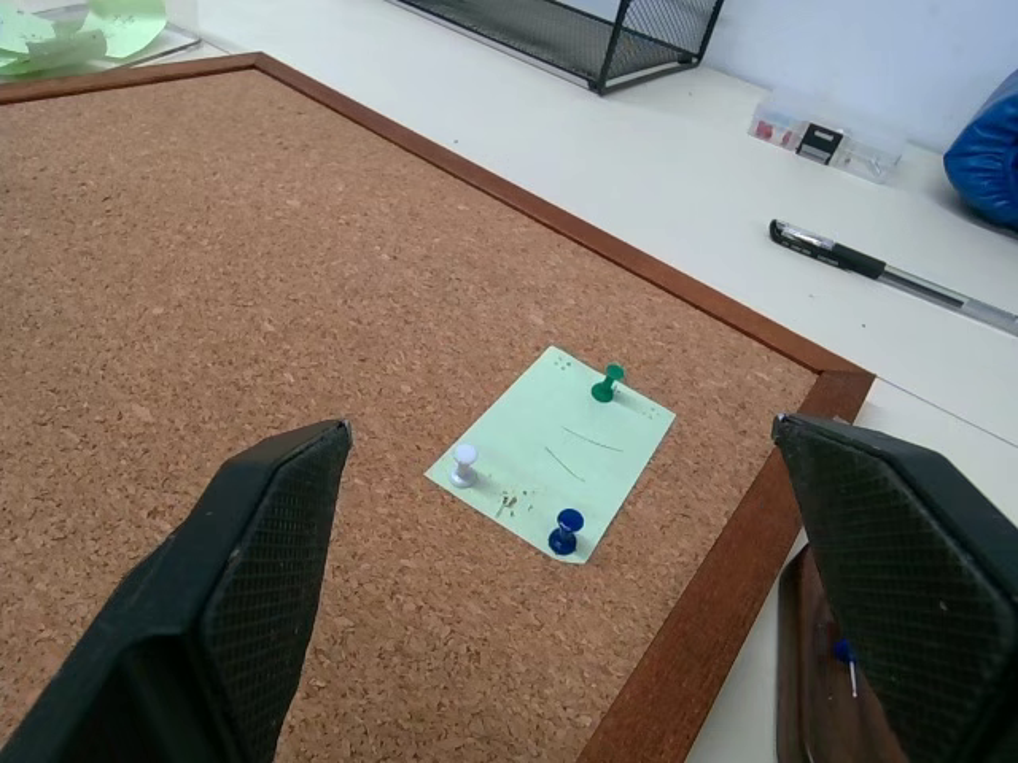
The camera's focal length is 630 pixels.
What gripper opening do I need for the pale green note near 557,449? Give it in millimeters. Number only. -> 50
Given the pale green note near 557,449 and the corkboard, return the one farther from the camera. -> corkboard
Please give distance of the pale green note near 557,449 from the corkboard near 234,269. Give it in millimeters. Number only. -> 135
